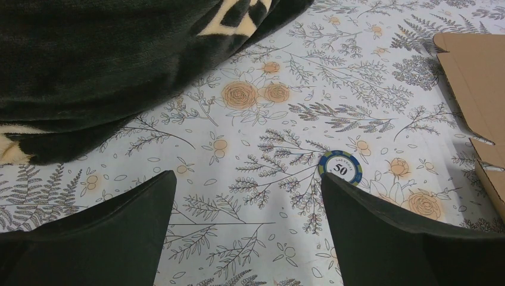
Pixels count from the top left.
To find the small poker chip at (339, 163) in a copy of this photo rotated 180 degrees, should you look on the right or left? left
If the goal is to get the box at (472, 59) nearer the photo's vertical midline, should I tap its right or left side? right
